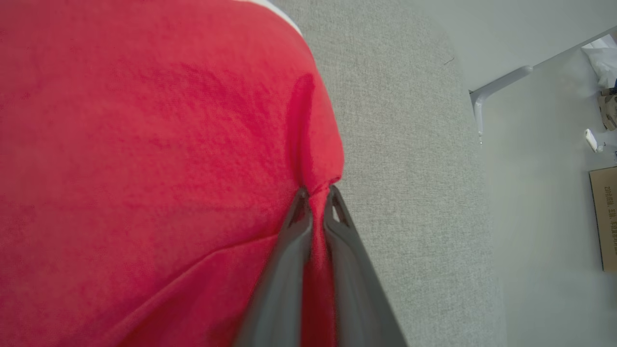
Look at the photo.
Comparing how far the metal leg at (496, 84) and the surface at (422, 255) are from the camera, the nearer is the surface at (422, 255).
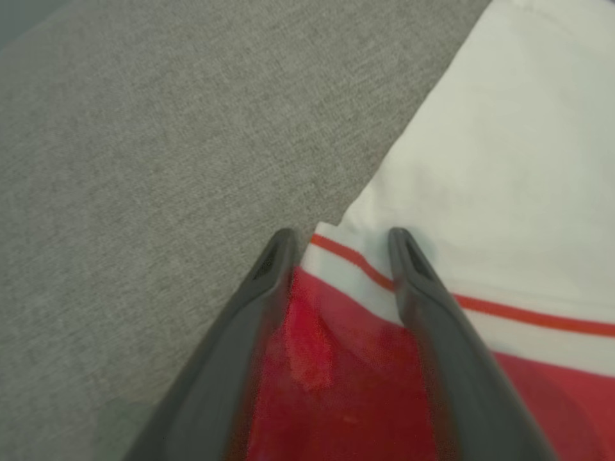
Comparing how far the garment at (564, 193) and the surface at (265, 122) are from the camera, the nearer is the garment at (564, 193).
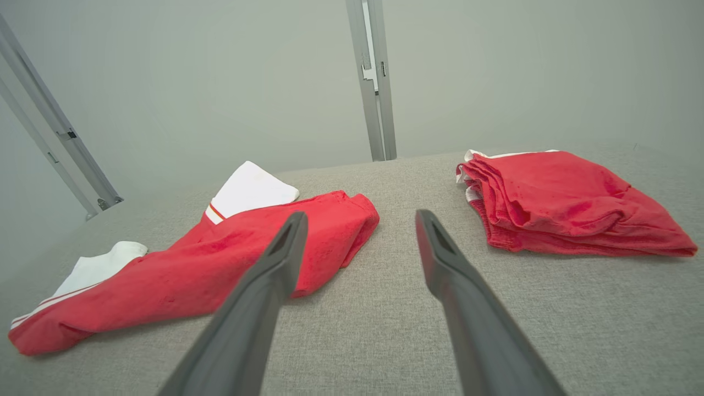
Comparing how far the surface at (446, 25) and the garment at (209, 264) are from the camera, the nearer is the garment at (209, 264).
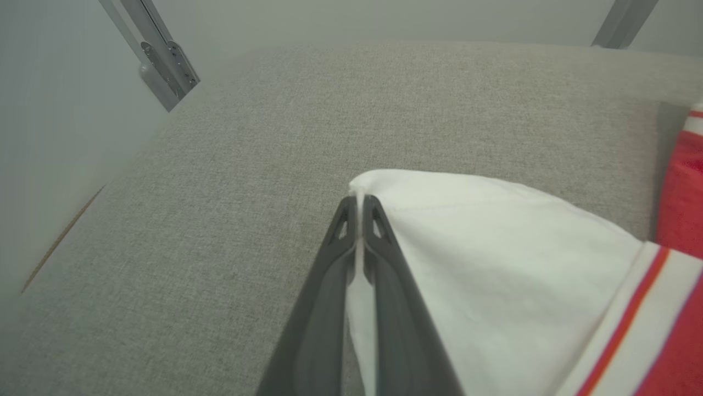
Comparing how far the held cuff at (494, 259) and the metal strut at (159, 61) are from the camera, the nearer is the held cuff.
